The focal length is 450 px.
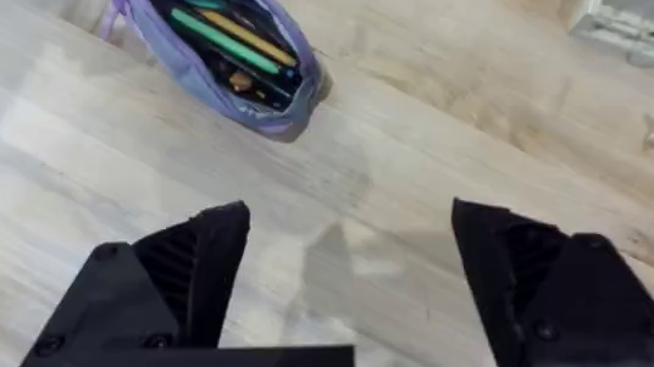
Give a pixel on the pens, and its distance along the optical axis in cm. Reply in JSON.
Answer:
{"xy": [223, 39], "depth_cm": 41.7}

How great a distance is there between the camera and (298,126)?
1.460 ft

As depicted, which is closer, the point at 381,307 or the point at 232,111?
the point at 232,111

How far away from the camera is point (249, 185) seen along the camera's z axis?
0.442m

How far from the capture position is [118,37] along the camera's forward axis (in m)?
0.471

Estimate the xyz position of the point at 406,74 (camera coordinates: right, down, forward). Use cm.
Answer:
(8.0, -10.9, 44.3)

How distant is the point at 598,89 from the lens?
1.398 feet

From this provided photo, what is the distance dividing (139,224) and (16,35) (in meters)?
0.243

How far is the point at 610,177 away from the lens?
16.34 inches

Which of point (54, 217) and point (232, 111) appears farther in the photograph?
point (54, 217)

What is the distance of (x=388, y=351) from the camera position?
41.3 centimetres

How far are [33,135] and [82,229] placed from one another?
0.111 meters

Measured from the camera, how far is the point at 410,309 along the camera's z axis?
416 mm

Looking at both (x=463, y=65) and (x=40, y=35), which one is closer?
(x=463, y=65)

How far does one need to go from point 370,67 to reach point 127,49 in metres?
0.251

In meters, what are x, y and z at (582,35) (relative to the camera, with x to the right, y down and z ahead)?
(0.255, -0.148, 0.433)

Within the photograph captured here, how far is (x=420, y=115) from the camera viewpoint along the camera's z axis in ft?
1.433

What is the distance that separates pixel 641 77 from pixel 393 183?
10.47 inches
